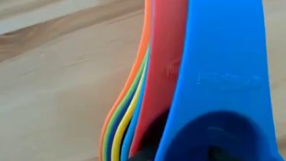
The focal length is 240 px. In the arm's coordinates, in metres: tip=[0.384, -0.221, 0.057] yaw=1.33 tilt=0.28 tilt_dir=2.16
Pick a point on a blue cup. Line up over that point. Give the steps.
Blue cup: at (219, 69)
Where the gripper would land: (184, 156)
Offset right in the image ≈ 0.010 m
Offset up in the image ≈ 0.039 m
Image right, in the arm's axes = (cos(yaw), sin(yaw)) = (cos(1.33), sin(1.33)) = (0.238, 0.971)
Image up, in the arm's axes = (-sin(yaw), cos(yaw)) = (-0.971, 0.238)
Move = offset right · image right + offset up · image up = 0.010 · (0.238, 0.971) + 0.039 · (-0.971, 0.238) = (-0.035, 0.019) m
Goal = tip + move = (0.384, -0.221) + (-0.035, 0.019) = (0.349, -0.202) m
Distance to move = √((-0.035)² + 0.019²) = 0.040 m
Already lined up (within 0.02 m)? 0.040 ≥ 0.02, so no
